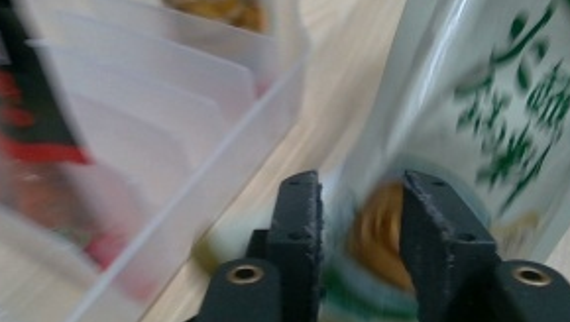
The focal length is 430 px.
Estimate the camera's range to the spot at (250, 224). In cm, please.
roughly 21.8 centimeters
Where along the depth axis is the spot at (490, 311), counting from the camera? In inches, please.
roughly 2.8 inches
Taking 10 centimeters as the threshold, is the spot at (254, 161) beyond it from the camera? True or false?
true
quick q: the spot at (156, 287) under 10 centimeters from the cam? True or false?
false
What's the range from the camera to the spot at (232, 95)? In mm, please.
roughly 211 millimeters
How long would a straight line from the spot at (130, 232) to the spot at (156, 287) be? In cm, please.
roughly 3.3 centimeters
